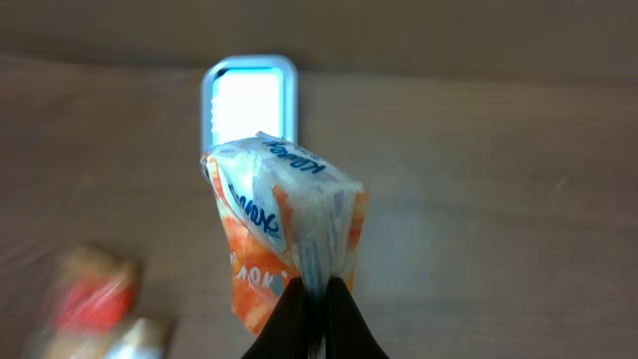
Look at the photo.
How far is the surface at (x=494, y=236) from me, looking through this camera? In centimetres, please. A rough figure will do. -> 33 cm, roughly.
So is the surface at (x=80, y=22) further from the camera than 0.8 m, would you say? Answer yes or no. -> No
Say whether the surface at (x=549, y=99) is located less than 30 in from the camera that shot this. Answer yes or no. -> Yes
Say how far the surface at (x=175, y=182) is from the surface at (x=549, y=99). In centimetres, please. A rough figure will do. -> ~44 cm
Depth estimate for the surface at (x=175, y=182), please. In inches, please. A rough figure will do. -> Around 15 in.
